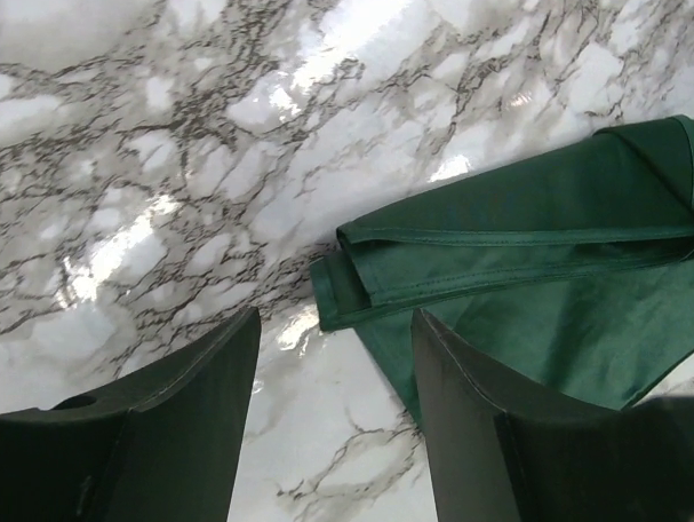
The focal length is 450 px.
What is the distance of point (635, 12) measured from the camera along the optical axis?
25.9 cm

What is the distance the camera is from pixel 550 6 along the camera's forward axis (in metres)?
0.243

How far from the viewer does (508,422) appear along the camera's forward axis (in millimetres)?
59

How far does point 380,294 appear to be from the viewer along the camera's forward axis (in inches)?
7.84

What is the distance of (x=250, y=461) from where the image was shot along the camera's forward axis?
23.0 cm

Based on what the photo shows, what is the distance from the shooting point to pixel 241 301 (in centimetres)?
21.7

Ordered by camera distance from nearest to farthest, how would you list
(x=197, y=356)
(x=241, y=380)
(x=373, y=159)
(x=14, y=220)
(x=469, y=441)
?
(x=469, y=441) → (x=197, y=356) → (x=241, y=380) → (x=14, y=220) → (x=373, y=159)

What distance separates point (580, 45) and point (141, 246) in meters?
0.258

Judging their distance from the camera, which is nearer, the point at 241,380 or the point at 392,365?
the point at 241,380

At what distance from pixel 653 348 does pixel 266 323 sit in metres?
0.251

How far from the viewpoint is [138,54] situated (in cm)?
18.9

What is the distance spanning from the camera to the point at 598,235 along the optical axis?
0.775 ft

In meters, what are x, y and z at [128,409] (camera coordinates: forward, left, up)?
(0.069, 0.034, -0.023)

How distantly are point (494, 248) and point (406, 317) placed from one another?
5.8cm

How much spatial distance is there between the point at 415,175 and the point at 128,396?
7.31 inches

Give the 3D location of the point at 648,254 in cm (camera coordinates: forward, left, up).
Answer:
(25.0, -17.2, 0.4)

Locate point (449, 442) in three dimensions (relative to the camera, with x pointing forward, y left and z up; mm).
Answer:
(93, -22, -38)

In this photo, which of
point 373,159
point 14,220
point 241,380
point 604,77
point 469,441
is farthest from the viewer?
point 604,77

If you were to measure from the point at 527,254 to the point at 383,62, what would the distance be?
12.2cm

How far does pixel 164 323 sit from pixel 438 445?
0.486ft

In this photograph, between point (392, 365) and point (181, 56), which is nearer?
point (181, 56)

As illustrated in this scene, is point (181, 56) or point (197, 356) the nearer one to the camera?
point (197, 356)

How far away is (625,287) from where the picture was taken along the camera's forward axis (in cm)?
27.8
